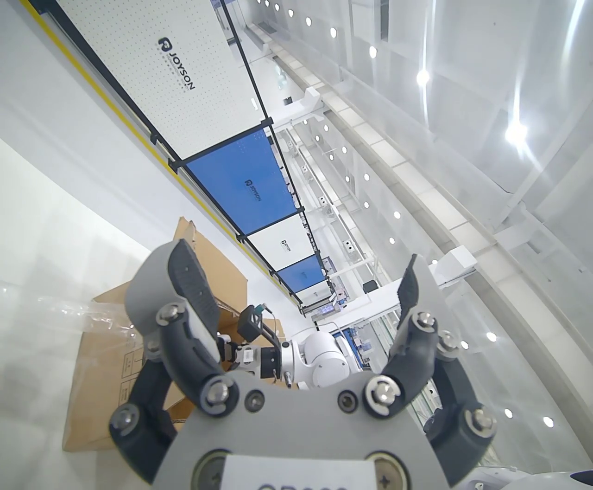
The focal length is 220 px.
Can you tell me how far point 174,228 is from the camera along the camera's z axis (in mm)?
1891

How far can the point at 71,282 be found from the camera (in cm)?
36.2

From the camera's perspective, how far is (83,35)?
135.4 cm

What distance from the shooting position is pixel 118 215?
1.33m

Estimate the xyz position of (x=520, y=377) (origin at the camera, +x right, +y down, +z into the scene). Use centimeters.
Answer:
(622.6, 376.4, 571.3)

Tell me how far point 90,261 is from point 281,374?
432 mm

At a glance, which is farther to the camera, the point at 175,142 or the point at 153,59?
the point at 175,142

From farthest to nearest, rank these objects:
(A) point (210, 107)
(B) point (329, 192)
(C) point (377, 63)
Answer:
(B) point (329, 192), (C) point (377, 63), (A) point (210, 107)

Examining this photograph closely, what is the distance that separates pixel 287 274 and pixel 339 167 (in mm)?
7049

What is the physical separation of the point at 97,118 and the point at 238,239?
6.903 ft

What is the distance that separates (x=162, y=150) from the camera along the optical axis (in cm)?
216.9

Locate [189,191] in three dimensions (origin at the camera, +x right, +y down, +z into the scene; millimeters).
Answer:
(-1246, -596, 2422)

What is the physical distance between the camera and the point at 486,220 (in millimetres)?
6320

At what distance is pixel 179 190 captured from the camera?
2.22 meters

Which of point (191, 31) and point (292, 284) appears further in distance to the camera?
point (292, 284)

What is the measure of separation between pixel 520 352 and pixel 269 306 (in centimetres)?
736.8

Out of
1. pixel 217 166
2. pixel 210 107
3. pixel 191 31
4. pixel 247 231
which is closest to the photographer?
pixel 191 31

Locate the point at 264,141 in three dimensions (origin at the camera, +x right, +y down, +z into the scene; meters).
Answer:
(-0.409, -1.138, 2.418)

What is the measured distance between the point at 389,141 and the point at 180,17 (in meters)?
8.05

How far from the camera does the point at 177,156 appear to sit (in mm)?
2235

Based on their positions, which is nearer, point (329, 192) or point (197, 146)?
point (197, 146)

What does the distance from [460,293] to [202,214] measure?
7958 mm

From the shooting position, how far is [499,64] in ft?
13.98
